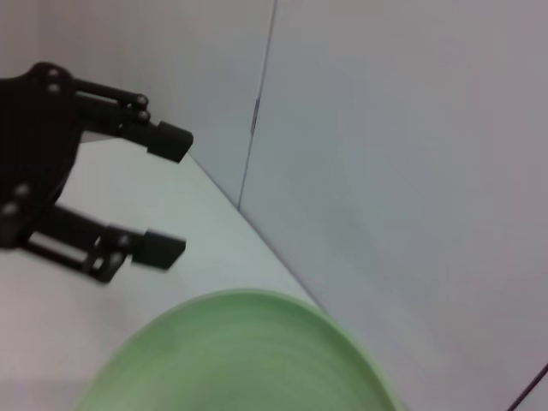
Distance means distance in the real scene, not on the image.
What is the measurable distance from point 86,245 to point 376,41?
1.001ft

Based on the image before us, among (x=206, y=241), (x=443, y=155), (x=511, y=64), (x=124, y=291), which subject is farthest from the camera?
(x=206, y=241)

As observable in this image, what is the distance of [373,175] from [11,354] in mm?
364

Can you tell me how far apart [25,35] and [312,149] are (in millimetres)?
984

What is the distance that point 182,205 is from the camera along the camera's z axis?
68.5 cm

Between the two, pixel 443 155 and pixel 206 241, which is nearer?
pixel 443 155

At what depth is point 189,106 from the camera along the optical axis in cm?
74.6

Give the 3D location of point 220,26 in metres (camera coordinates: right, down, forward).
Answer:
(-0.072, -0.219, 0.634)

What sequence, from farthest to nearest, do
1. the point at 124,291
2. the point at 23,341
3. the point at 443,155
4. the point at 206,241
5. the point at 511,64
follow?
the point at 206,241, the point at 124,291, the point at 23,341, the point at 443,155, the point at 511,64

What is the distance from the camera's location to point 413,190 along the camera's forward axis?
1.465ft

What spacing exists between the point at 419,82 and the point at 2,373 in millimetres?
429

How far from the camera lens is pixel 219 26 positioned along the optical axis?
63.5cm

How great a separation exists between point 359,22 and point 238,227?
0.31m

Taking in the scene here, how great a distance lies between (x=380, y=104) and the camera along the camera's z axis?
1.496 ft

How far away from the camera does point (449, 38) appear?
0.39m

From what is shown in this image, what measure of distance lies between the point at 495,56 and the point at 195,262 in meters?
0.39

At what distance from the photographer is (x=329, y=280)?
568 mm

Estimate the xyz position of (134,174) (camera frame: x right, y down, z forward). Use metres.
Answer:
(-0.199, -0.045, 0.716)

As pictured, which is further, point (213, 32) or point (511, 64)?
point (213, 32)

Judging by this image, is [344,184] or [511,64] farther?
[344,184]

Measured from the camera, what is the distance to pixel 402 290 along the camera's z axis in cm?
48.1

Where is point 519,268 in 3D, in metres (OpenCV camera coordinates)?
(0.175, 0.045, 0.382)

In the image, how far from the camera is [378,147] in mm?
468
